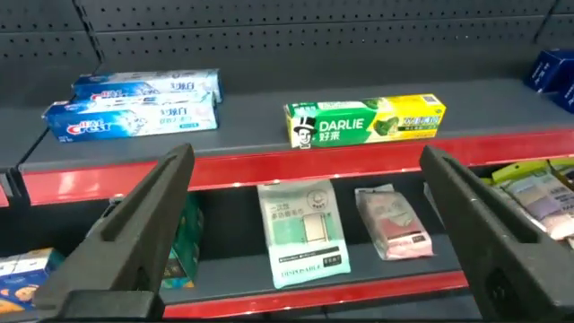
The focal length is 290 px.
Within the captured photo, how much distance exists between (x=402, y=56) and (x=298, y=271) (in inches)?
18.90

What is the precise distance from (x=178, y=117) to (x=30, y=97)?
265 mm

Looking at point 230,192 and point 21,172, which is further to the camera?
point 230,192

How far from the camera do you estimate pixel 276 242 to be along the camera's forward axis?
2.098 ft

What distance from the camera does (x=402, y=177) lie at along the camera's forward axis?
86.8 cm

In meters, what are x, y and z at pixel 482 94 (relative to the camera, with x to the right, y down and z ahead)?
(0.299, -0.111, 0.450)

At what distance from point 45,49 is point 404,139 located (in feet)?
2.029

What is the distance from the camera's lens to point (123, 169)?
341 mm

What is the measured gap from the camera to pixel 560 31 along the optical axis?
64.6cm

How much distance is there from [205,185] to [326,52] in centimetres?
37.0

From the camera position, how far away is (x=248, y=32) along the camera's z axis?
53.9 cm

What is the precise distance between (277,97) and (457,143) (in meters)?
0.256

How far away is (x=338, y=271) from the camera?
0.649m

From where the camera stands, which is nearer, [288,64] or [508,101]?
[508,101]

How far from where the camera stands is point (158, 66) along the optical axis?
525mm

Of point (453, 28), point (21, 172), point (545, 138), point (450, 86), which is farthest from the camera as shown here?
point (453, 28)

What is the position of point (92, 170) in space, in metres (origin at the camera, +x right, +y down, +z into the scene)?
(-0.225, 0.003, 0.338)

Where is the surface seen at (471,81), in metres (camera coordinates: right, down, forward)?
(0.303, -0.142, 0.484)

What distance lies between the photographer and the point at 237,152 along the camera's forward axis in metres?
0.356

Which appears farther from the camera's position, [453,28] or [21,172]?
[453,28]

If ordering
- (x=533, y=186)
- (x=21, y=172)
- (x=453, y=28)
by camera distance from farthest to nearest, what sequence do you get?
(x=533, y=186) > (x=453, y=28) > (x=21, y=172)

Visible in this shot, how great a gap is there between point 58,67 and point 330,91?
477 millimetres

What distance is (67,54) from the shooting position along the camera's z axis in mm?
525
